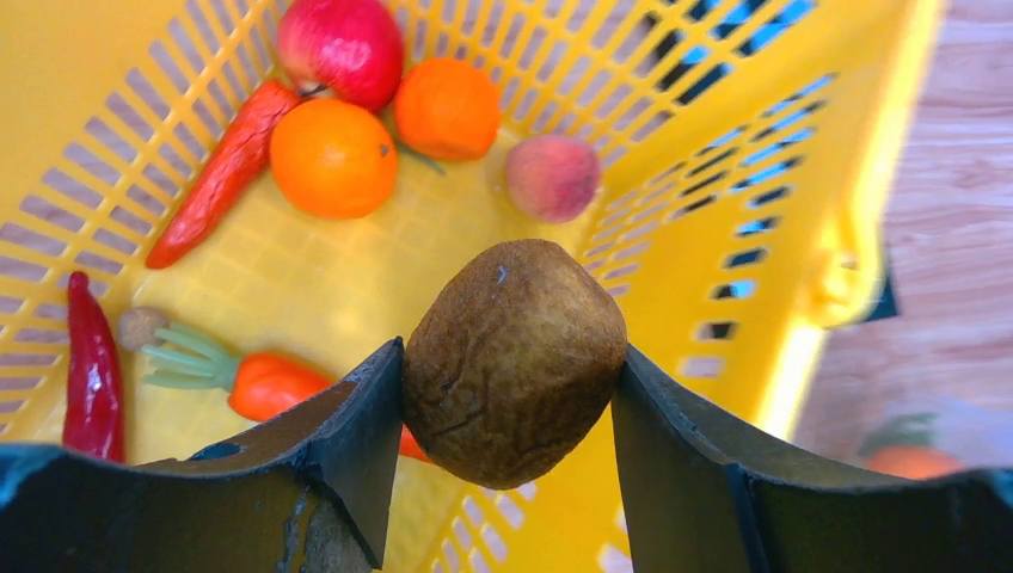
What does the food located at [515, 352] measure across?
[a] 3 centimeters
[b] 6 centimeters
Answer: b
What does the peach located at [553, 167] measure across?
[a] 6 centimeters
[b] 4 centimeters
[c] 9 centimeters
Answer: a
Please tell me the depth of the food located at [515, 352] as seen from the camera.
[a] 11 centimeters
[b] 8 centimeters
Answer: a
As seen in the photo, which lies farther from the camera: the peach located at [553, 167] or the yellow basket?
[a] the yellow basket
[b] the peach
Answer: b
